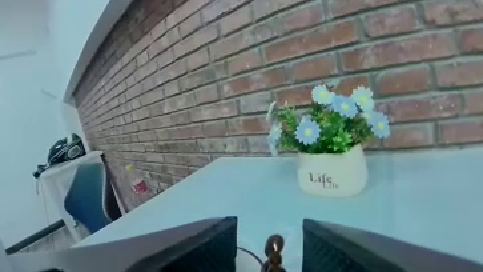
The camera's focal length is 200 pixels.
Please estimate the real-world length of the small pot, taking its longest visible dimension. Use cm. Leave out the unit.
11.4

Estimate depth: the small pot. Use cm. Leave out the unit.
29.8

